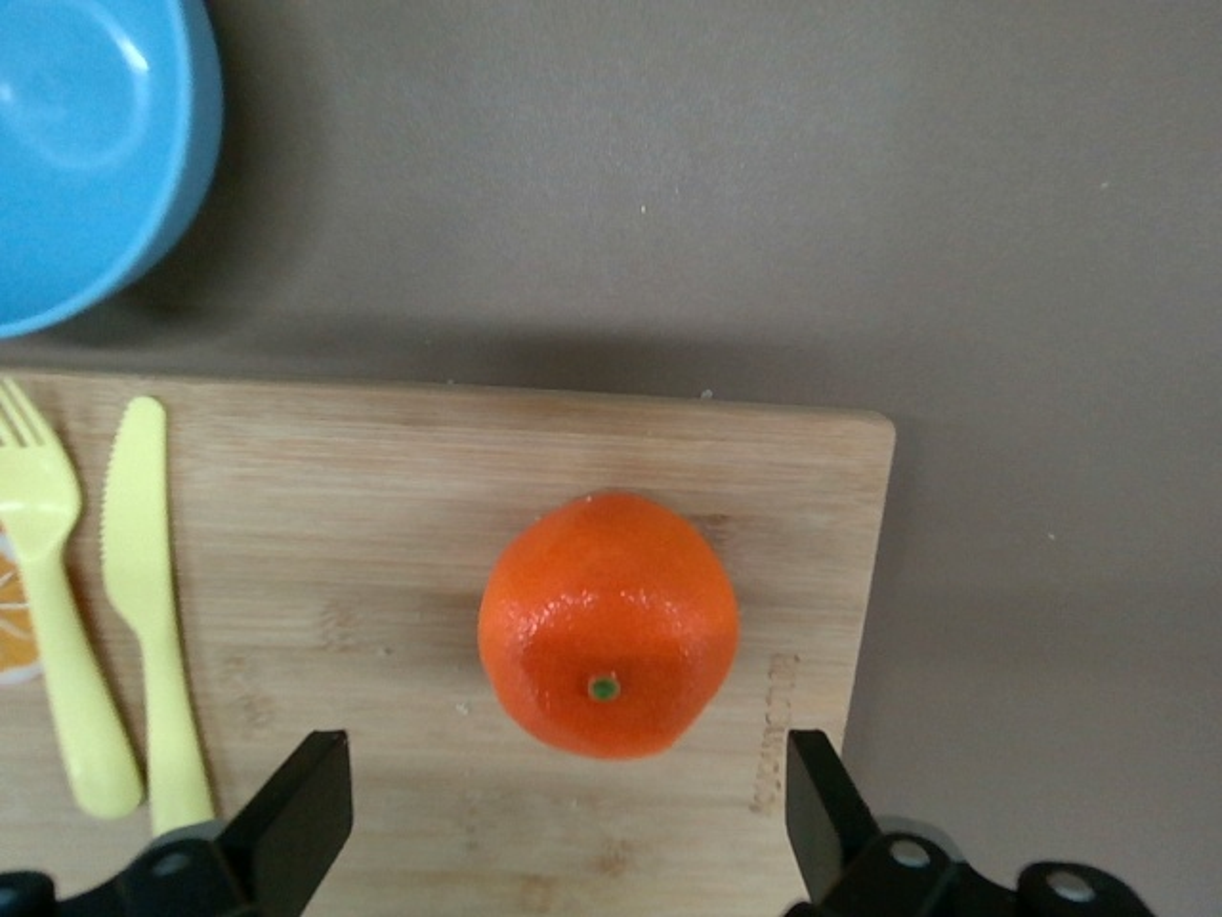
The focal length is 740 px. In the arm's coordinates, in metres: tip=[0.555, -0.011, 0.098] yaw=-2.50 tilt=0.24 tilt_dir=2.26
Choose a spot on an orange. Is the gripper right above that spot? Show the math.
Orange: pixel (608, 623)
Spot straight below the gripper: (575, 672)
Gap right in the image: about 0.008 m
Gap up in the image: about 0.013 m
Image right, in the arm's axes = (cos(yaw), sin(yaw)) = (cos(-2.50), sin(-2.50)) = (-0.801, -0.598)
Image up, in the arm's axes = (-sin(yaw), cos(yaw)) = (0.598, -0.801)
Move = gap right * image right + gap up * image up = 0.008 * (-0.801, -0.598) + 0.013 * (0.598, -0.801) = (0.001, -0.015) m
Goal = tip + move = (0.555, -0.011) + (0.001, -0.015) = (0.556, -0.026) m
Length of the move = sqrt(0.001^2 + (-0.015)^2) = 0.015 m
Lined up (within 0.02 m)? 0.015 < 0.02, so yes
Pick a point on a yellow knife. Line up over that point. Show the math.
Yellow knife: pixel (151, 595)
Spot straight below the gripper: (575, 672)
Gap right in the image: about -0.139 m
Gap up in the image: about -0.001 m
Image right, in the arm's axes = (cos(yaw), sin(yaw)) = (cos(-2.50), sin(-2.50)) = (-0.801, -0.598)
Image up, in the arm's axes = (-sin(yaw), cos(yaw)) = (0.598, -0.801)
Move = gap right * image right + gap up * image up = -0.139 * (-0.801, -0.598) + (-0.001) * (0.598, -0.801) = (0.111, 0.084) m
Goal = tip + move = (0.555, -0.011) + (0.111, 0.084) = (0.666, 0.073) m
Length of the move = sqrt(0.111^2 + 0.084^2) = 0.139 m
Lined up already (within 0.02 m)? 0.139 >= 0.02, so no
